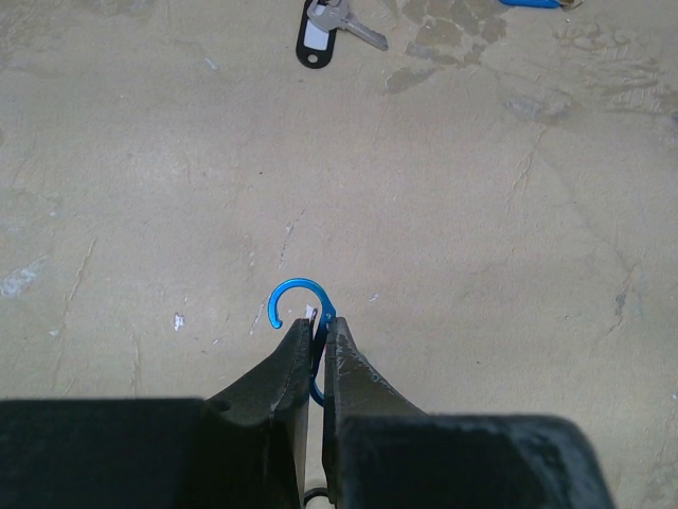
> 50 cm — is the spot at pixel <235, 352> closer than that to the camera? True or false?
True
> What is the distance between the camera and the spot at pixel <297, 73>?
24.7 cm
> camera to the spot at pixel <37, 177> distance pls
22.5 cm
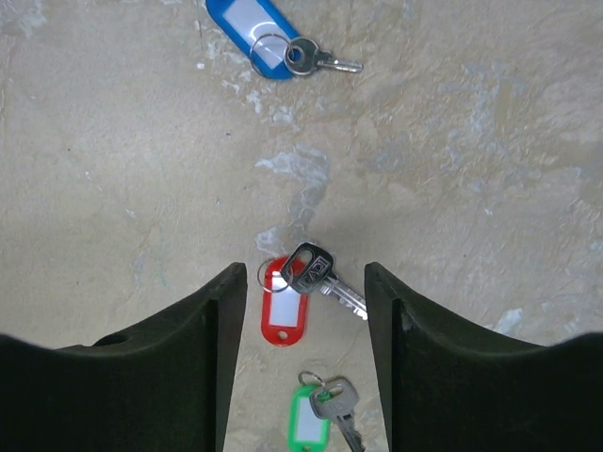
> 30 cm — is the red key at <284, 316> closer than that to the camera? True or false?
True
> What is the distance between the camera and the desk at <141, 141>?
17.3 cm
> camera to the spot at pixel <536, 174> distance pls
16.0 cm
